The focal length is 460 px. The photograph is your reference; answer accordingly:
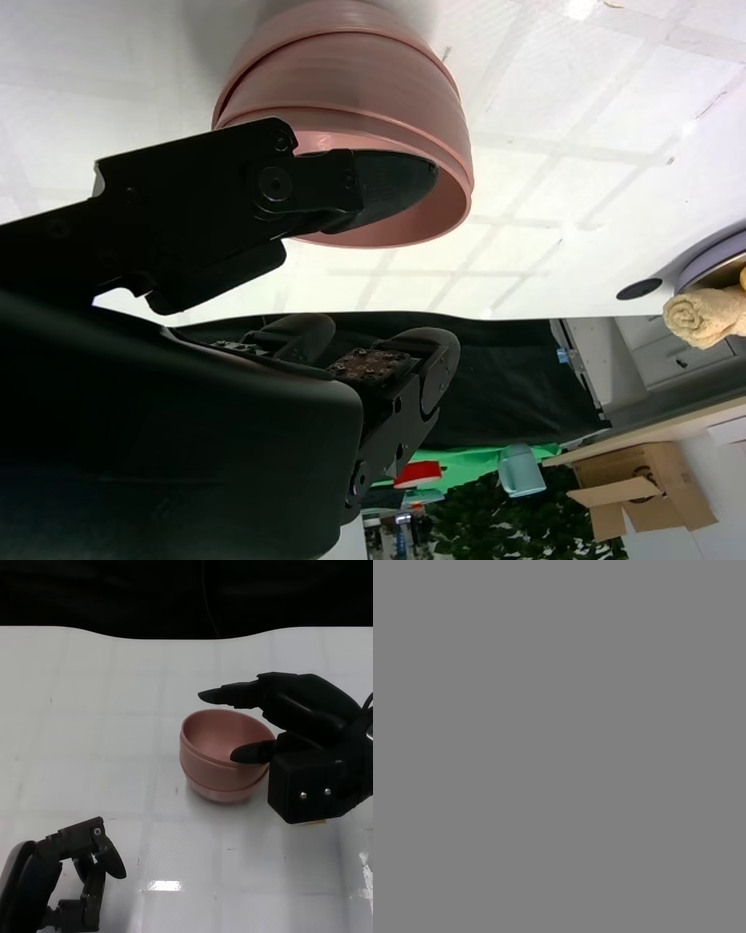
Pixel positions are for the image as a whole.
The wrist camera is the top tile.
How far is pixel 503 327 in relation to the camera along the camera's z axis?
3.285ft

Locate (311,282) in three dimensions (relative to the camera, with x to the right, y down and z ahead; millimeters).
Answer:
(-64, 0, 459)

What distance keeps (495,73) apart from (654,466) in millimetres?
1947

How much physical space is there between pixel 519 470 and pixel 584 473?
1.185m

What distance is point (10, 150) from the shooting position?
0.873ft

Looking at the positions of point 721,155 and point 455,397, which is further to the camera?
point 455,397

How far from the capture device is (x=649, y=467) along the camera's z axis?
174.6 centimetres

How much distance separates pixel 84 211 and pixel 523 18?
256mm

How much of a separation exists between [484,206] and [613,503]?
1.988 m

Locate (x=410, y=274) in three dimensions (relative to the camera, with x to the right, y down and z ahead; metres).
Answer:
(0.036, -0.009, 0.478)

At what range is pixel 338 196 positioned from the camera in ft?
0.342

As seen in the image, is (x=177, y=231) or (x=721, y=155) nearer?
(x=177, y=231)

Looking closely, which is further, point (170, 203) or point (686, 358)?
point (686, 358)

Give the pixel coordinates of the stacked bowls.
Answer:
[350,71]

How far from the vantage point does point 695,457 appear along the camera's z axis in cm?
174.6

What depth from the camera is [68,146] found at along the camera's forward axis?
271 millimetres

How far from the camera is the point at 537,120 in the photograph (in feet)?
1.036

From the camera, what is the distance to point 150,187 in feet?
0.254
